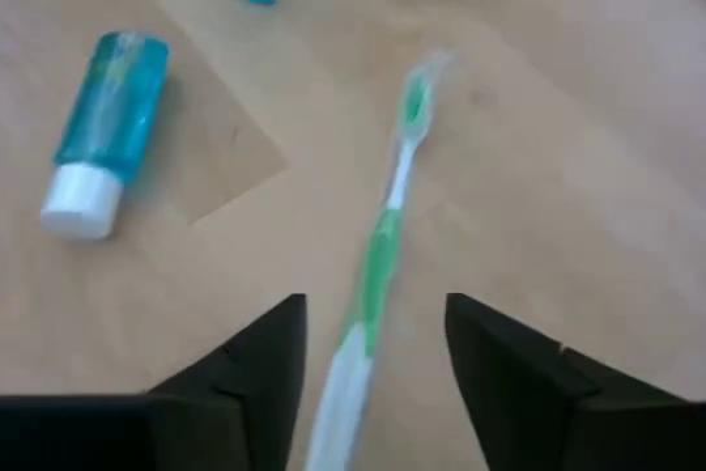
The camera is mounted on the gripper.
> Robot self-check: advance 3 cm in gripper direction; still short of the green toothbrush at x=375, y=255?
yep
